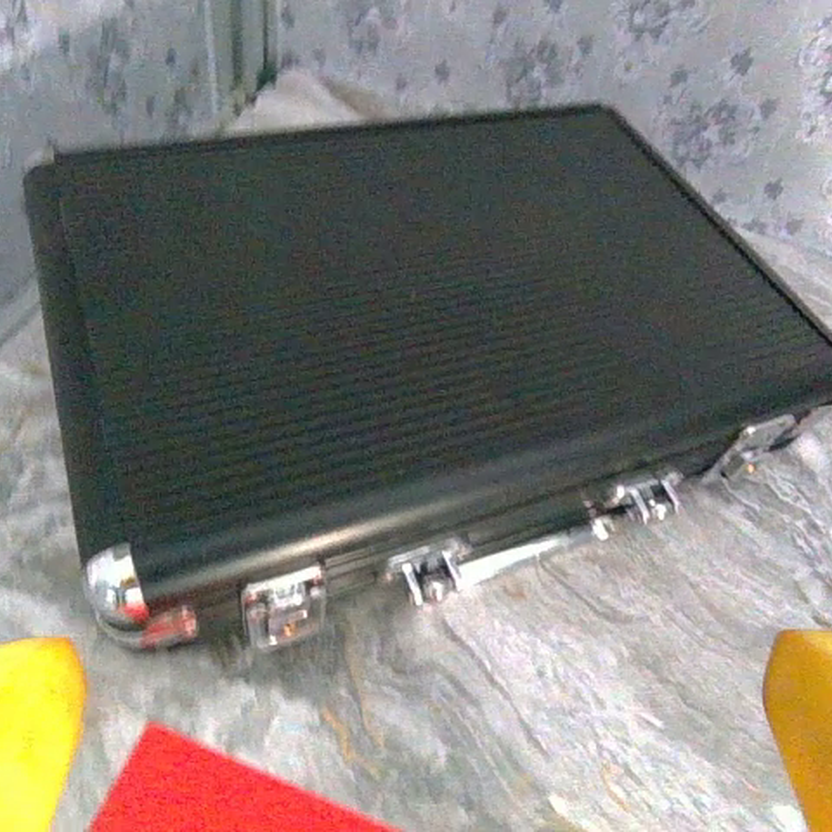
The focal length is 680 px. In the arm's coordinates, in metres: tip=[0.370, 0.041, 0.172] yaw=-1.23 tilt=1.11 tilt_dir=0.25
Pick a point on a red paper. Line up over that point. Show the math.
Red paper: pixel (177, 787)
Spot straight below the gripper: (333, 819)
Gap right in the picture: about -0.050 m
Gap up in the picture: about 0.007 m
Picture right, in the arm's axes = (cos(yaw), sin(yaw)) = (cos(-1.23), sin(-1.23)) = (0.334, -0.942)
Picture up, in the arm's axes = (-sin(yaw), cos(yaw)) = (0.942, 0.334)
Move = gap right * picture right + gap up * picture up = -0.050 * (0.334, -0.942) + 0.007 * (0.942, 0.334) = (-0.010, 0.049) m
New position = tip + move = (0.370, 0.041) + (-0.010, 0.049) = (0.360, 0.090) m
Length of the move = sqrt((-0.010)^2 + 0.049^2) = 0.050 m
Lined up to begin with (within 0.02 m)? 0.050 >= 0.02, so no
